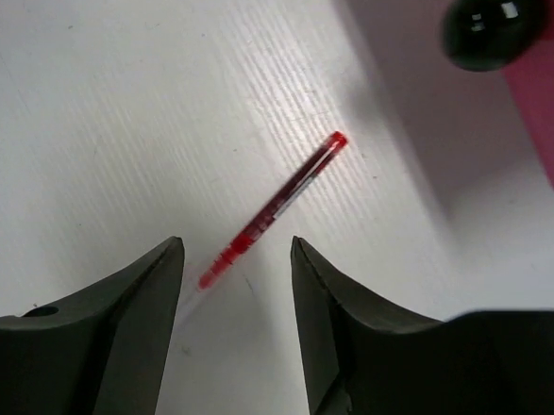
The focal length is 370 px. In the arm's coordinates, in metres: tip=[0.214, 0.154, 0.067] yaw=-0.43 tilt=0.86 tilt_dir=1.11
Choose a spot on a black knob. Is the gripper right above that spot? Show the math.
Black knob: at (494, 22)
Going straight down, the gripper lands at: (237, 231)
Error right in the picture: about 0.083 m
Error up in the picture: about 0.078 m
Picture right, in the arm's axes = (cos(yaw), sin(yaw)) = (cos(-0.43), sin(-0.43)) = (0.909, -0.417)
Picture up, in the arm's axes = (-sin(yaw), cos(yaw)) = (0.417, 0.909)
Move = error right * picture right + error up * picture up = 0.083 * (0.909, -0.417) + 0.078 * (0.417, 0.909) = (0.108, 0.036) m
Goal = tip + move = (0.214, 0.154) + (0.108, 0.036) = (0.322, 0.190) m
Length of the move = sqrt(0.108^2 + 0.036^2) = 0.114 m
Lined up (within 0.02 m)? 0.114 >= 0.02, so no
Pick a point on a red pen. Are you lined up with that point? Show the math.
Red pen: at (337, 141)
Going straight down, the gripper lands at: (237, 231)
Error right in the picture: about 0.055 m
Error up in the picture: about 0.051 m
Picture right, in the arm's axes = (cos(yaw), sin(yaw)) = (cos(-0.43), sin(-0.43)) = (0.909, -0.417)
Picture up, in the arm's axes = (-sin(yaw), cos(yaw)) = (0.417, 0.909)
Move = error right * picture right + error up * picture up = 0.055 * (0.909, -0.417) + 0.051 * (0.417, 0.909) = (0.071, 0.023) m
Goal = tip + move = (0.214, 0.154) + (0.071, 0.023) = (0.285, 0.177) m
Length of the move = sqrt(0.071^2 + 0.023^2) = 0.075 m
Lined up (within 0.02 m)? 0.075 >= 0.02, so no
